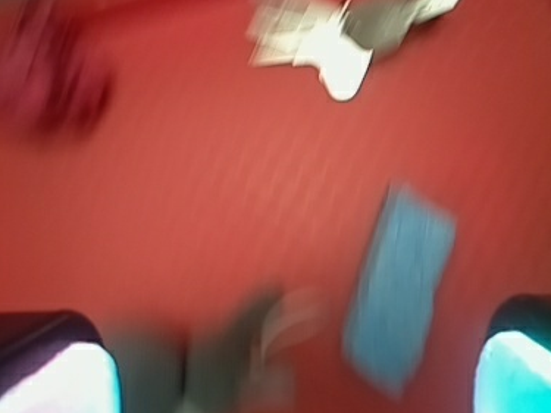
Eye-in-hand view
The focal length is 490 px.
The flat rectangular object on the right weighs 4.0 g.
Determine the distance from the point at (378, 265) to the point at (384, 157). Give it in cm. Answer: Around 4.8 cm.
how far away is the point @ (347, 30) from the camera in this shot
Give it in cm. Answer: I'd say 21.3 cm.
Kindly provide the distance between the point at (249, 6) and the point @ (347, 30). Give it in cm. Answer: Roughly 4.7 cm in a straight line.
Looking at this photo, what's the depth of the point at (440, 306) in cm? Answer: The camera is 20.9 cm from the point at (440, 306).
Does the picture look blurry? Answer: Yes, the whole picture is quite blurry.
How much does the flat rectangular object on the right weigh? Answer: It weighs 4.0 g.
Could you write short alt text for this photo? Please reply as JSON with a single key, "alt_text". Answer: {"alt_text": "Blurry view of several objects scattered on a red surface, with parts of a gripper at the bottom corners"}
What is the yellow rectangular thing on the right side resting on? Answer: It's blue, resting on a red surface.
